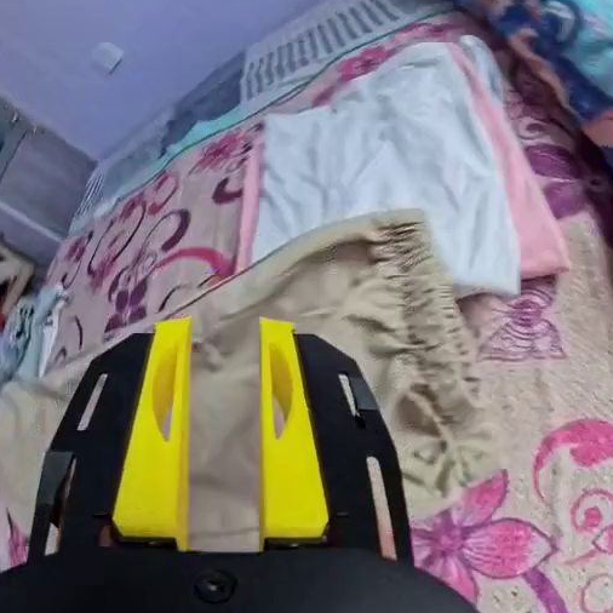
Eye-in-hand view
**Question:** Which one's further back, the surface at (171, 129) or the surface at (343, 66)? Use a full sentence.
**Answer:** Between the surface at (171, 129) and the surface at (343, 66), the greater distance from the camera belongs to the surface at (171, 129).

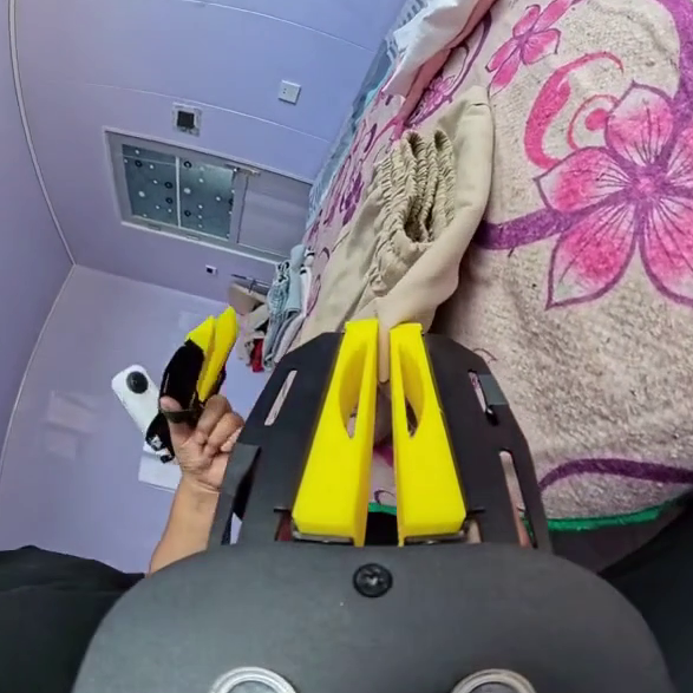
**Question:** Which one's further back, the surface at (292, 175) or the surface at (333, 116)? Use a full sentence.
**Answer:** Between the surface at (292, 175) and the surface at (333, 116), the greater distance from the camera belongs to the surface at (292, 175).

